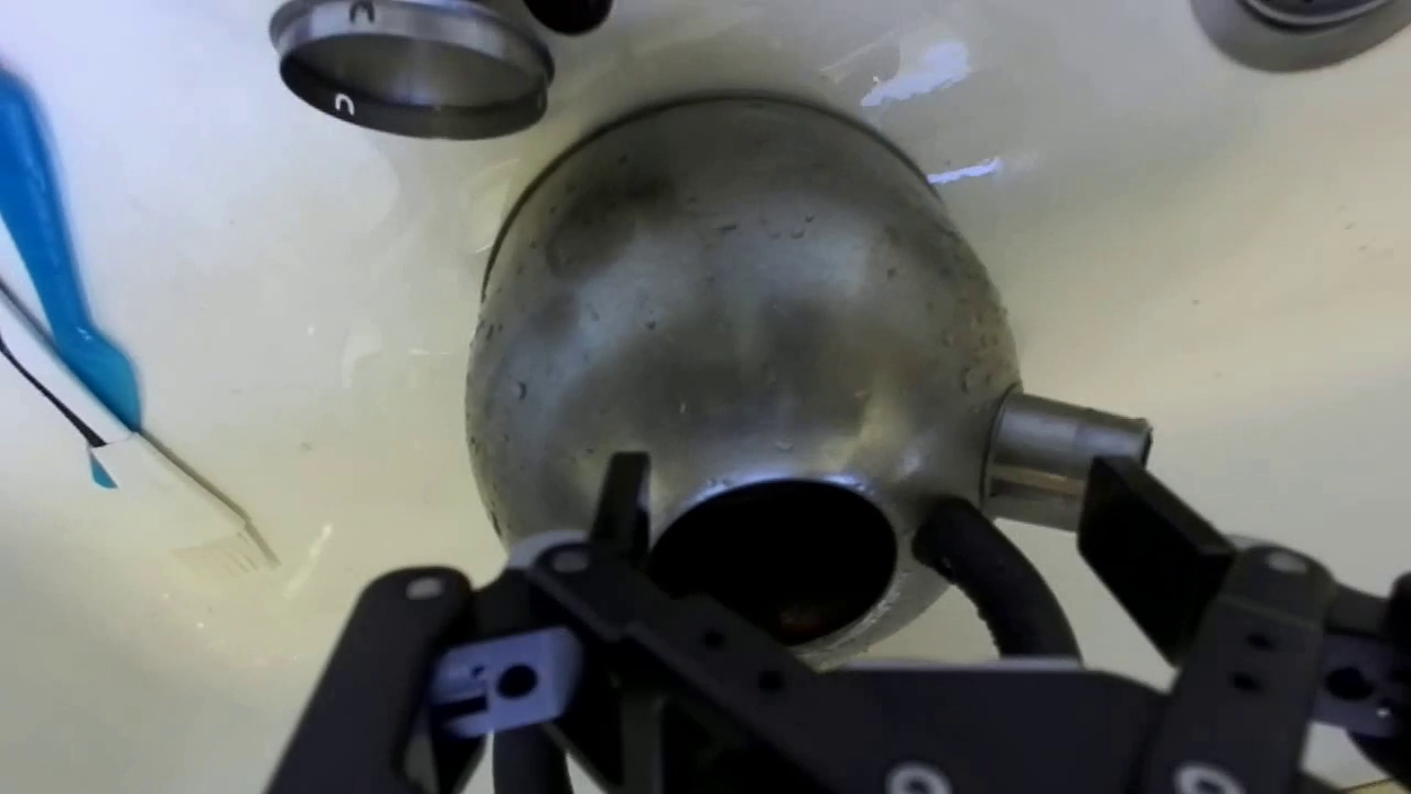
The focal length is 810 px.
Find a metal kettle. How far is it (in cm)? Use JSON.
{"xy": [738, 321], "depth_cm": 19.9}
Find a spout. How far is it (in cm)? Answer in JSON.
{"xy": [1058, 458], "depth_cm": 21.7}
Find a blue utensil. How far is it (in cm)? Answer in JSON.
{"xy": [50, 244], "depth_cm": 27.8}
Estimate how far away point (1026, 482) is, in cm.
22.1
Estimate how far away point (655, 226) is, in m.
0.214
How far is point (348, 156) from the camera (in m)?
0.272
